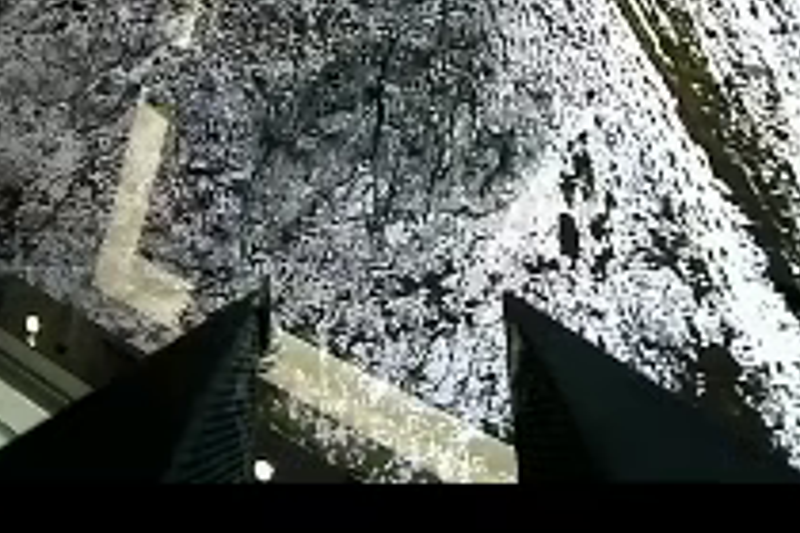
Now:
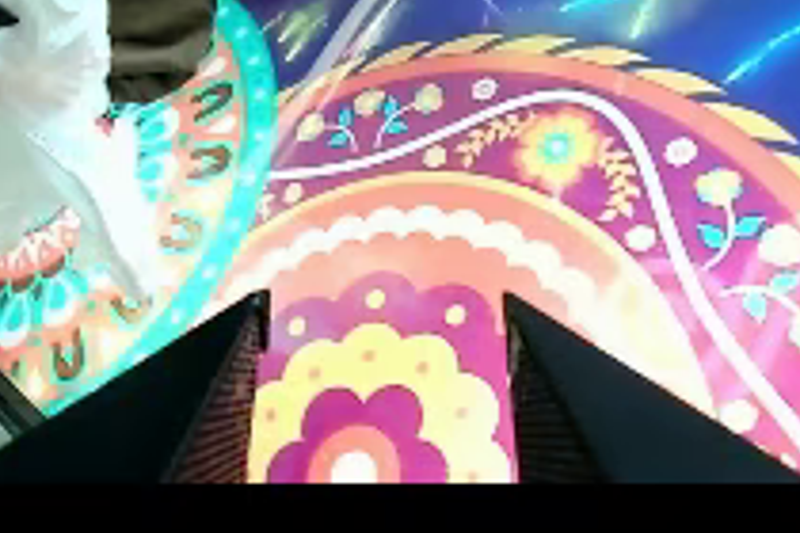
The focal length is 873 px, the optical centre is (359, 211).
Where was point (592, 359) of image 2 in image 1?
on the gripper
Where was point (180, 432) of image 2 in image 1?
on the gripper
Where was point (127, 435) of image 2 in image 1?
on the gripper
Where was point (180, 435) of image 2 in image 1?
on the gripper
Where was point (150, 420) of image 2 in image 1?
on the gripper
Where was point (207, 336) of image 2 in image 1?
on the gripper
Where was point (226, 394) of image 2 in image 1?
on the gripper
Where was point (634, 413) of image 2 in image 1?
on the gripper
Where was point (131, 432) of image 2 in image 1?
on the gripper
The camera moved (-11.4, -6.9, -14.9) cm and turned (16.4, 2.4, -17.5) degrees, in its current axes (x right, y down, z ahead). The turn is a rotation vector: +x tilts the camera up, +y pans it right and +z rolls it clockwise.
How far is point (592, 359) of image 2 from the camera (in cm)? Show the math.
Match in image 1: it moves with the camera, so can't triangulate
Estimated depth ≈ 13.4 cm
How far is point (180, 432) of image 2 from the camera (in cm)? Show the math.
Match in image 1: it moves with the camera, so can't triangulate
Estimated depth ≈ 11.5 cm
